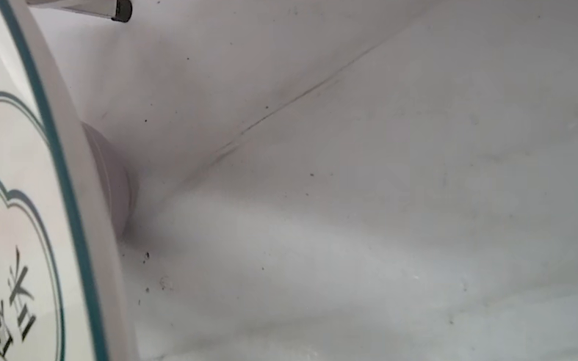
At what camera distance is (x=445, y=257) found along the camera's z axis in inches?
9.13

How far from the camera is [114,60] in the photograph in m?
0.34

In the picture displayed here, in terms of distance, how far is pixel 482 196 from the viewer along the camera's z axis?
22.1cm

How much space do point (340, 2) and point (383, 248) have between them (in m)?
0.11

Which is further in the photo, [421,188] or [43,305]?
[421,188]

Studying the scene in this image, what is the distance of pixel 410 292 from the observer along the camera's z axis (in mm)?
242

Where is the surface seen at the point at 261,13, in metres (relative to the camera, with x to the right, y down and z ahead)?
(-0.016, -0.084, 0.268)

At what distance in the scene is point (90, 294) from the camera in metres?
0.06

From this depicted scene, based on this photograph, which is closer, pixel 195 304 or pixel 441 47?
pixel 441 47

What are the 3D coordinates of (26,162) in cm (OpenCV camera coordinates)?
(-7.1, -0.4, 12.1)

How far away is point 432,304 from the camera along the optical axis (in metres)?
0.24

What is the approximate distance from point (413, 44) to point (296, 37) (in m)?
0.06

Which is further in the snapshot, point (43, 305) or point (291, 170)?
point (291, 170)

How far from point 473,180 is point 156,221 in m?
0.19

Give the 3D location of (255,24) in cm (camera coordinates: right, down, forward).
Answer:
(-1.9, -8.0, 27.1)

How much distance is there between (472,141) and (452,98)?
17mm

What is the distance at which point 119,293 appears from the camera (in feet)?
0.21

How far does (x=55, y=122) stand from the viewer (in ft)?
0.21

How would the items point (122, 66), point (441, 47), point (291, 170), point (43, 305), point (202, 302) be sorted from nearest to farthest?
point (43, 305)
point (441, 47)
point (291, 170)
point (202, 302)
point (122, 66)

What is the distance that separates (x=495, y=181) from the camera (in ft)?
0.72

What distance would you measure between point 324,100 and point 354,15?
39 millimetres

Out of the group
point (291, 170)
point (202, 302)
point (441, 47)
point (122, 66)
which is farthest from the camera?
point (122, 66)

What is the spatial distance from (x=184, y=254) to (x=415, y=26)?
18.4 cm
